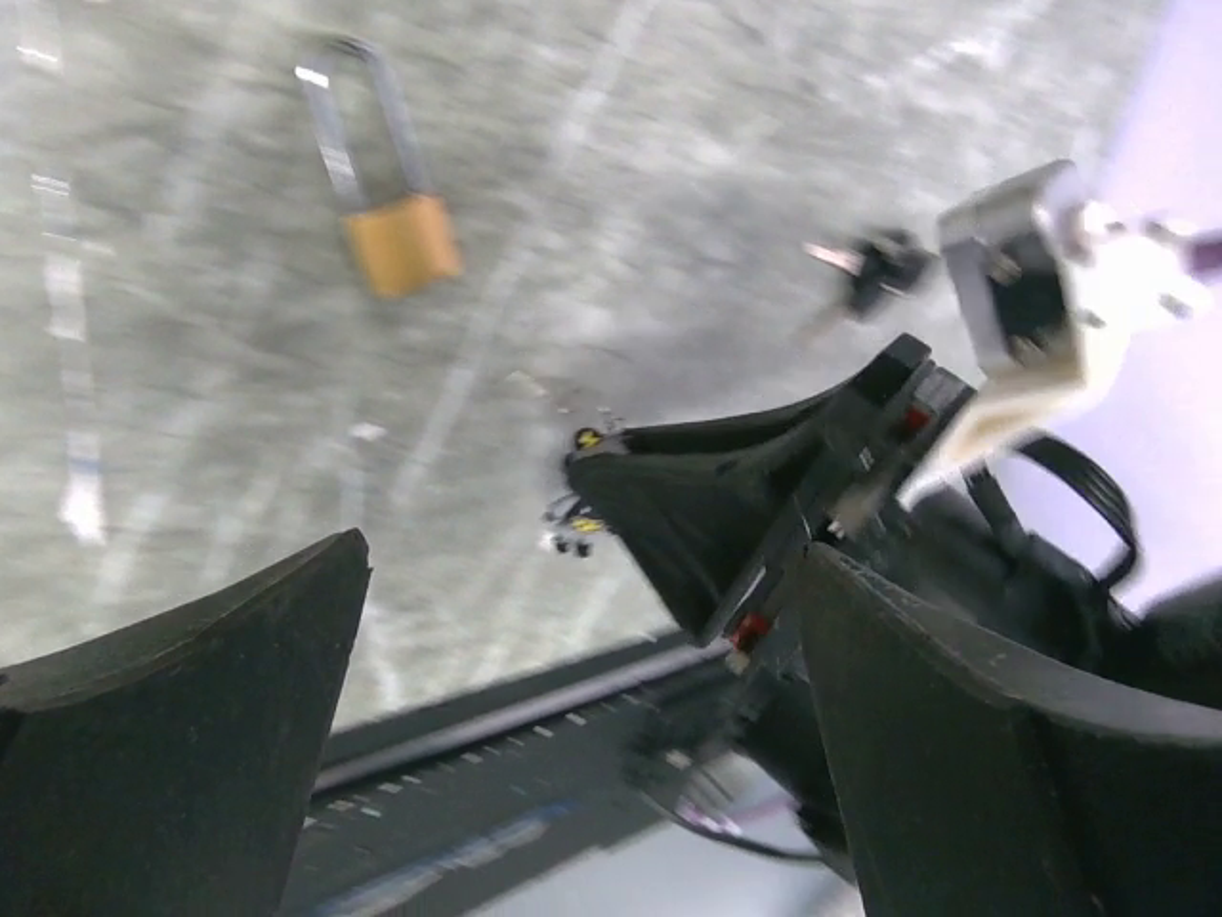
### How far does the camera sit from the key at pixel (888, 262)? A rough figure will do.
approx. 16 inches

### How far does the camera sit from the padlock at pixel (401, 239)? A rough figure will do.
approx. 9 inches

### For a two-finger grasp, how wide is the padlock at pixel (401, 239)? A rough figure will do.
approx. 1 inch

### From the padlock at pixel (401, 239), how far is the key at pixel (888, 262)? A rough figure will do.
approx. 11 inches

